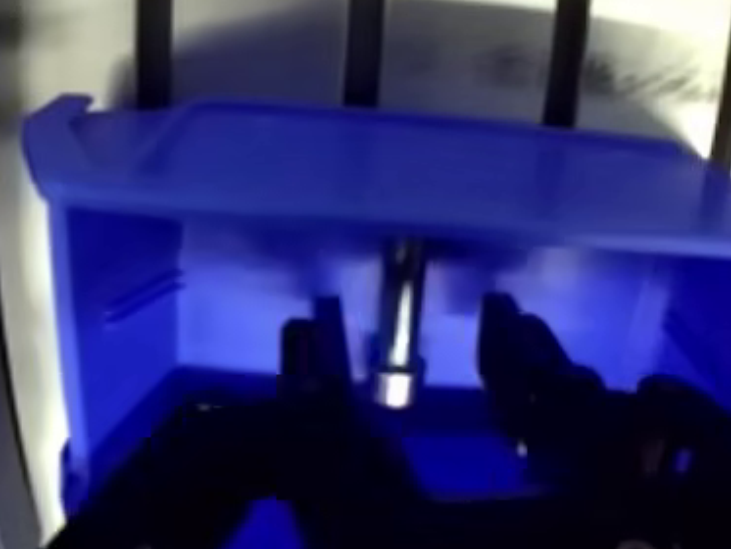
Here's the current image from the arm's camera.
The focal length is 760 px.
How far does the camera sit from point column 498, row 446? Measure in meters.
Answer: around 0.206 m
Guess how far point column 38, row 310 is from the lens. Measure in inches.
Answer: around 7.7 in
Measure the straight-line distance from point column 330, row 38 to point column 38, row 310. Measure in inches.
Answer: around 4.3 in
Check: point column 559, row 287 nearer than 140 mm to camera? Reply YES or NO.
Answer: NO
